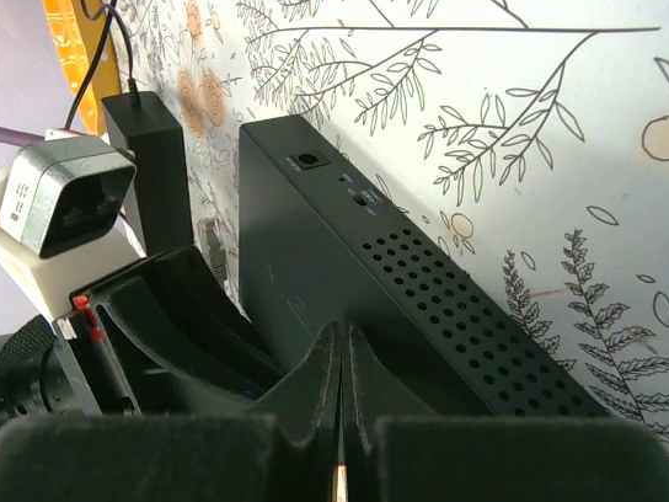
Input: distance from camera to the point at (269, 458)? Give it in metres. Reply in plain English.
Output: I'd say 0.03 metres.
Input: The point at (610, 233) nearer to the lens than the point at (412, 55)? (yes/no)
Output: Yes.
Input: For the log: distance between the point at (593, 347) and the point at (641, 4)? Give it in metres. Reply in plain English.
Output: Close to 0.07 metres.
